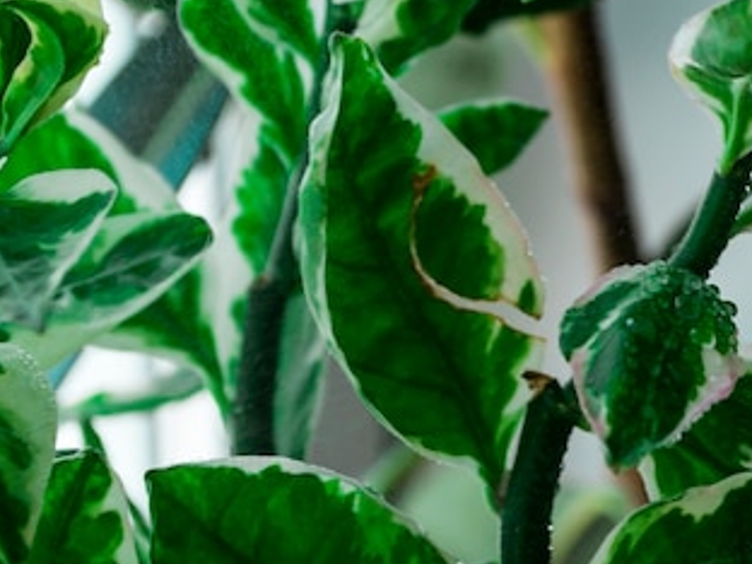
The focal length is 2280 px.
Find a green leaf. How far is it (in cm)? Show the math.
Location: (418, 271)
Edge pixels: (341, 39), (495, 488)
Size in pixels = sqrt((495 - 341)^2 + (488 - 39)^2) = 475 px
Physical size ≈ 5.8 cm
Distance from the camera = focal length * physical size / size in pixels = 2280 * 5.8 / 475 = 27.8 cm
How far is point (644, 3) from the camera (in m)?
0.364
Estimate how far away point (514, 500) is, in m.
0.281
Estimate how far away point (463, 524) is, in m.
0.366
